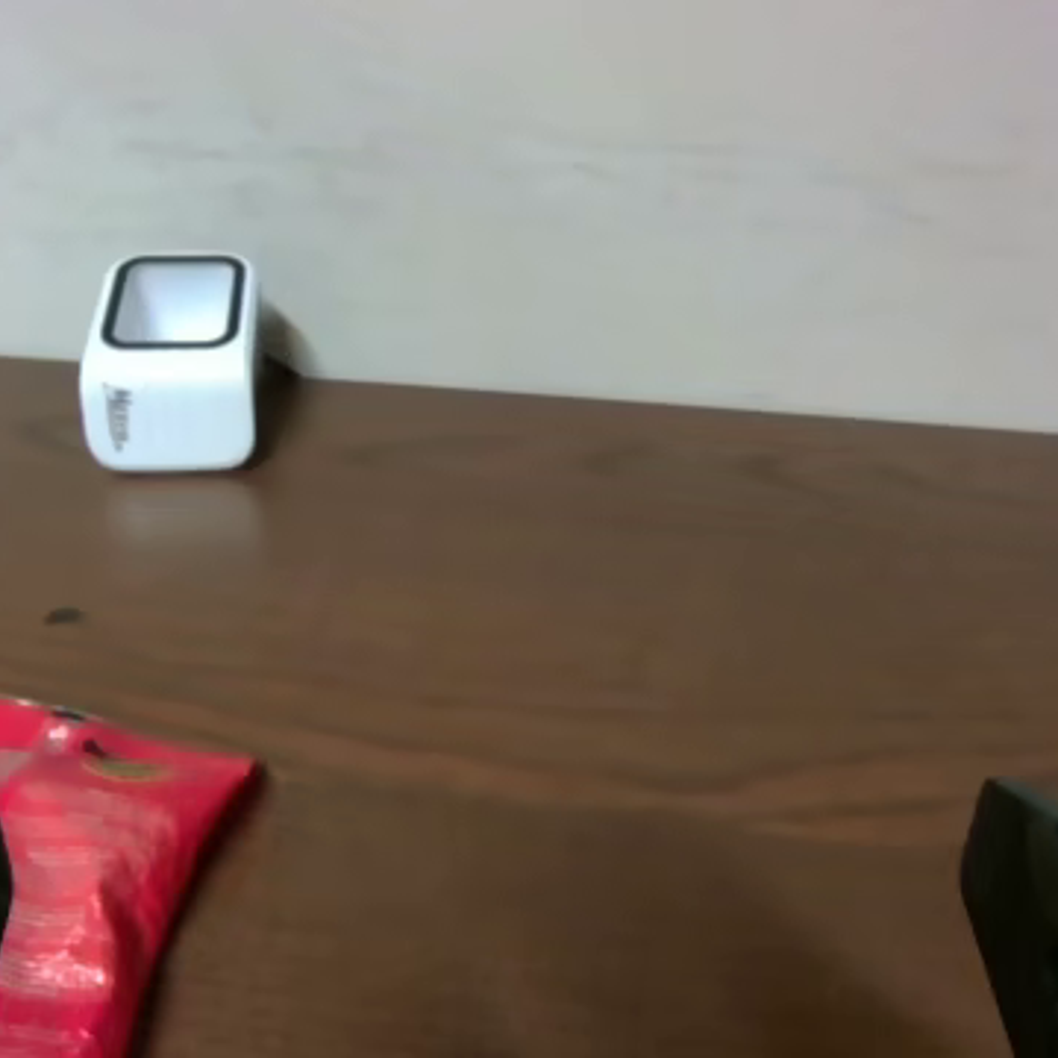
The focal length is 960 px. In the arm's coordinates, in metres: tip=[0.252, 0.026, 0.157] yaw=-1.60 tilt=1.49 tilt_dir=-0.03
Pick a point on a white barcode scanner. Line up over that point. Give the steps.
White barcode scanner: pixel (168, 362)
Spot straight below the gripper: below the picture
Error right in the picture ≈ -0.154 m
Error up in the picture ≈ 0.390 m
Picture right, in the arm's axes = (cos(yaw), sin(yaw)) = (cos(-1.60), sin(-1.60)) = (-0.029, -1.000)
Picture up, in the arm's axes = (-sin(yaw), cos(yaw)) = (1.000, -0.029)
Move = error right * picture right + error up * picture up = -0.154 * (-0.029, -1.000) + 0.390 * (1.000, -0.029) = (0.394, 0.143) m
New position = tip + move = (0.252, 0.026) + (0.394, 0.143) = (0.646, 0.169) m
Distance to move = sqrt(0.394^2 + 0.143^2) = 0.419 m
Lined up already (within 0.02 m)? 0.419 >= 0.02, so no
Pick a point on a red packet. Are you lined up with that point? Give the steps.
Red packet: pixel (110, 797)
Spot straight below the gripper: below the picture
Error right in the picture ≈ -0.104 m
Error up in the picture ≈ 0.132 m
Picture right, in the arm's axes = (cos(yaw), sin(yaw)) = (cos(-1.60), sin(-1.60)) = (-0.029, -1.000)
Picture up, in the arm's axes = (-sin(yaw), cos(yaw)) = (1.000, -0.029)
Move = error right * picture right + error up * picture up = -0.104 * (-0.029, -1.000) + 0.132 * (1.000, -0.029) = (0.135, 0.100) m
New position = tip + move = (0.252, 0.026) + (0.135, 0.100) = (0.387, 0.126) m
Distance to move = sqrt(0.135^2 + 0.100^2) = 0.168 m
Lined up (within 0.02 m)? 0.168 >= 0.02, so no
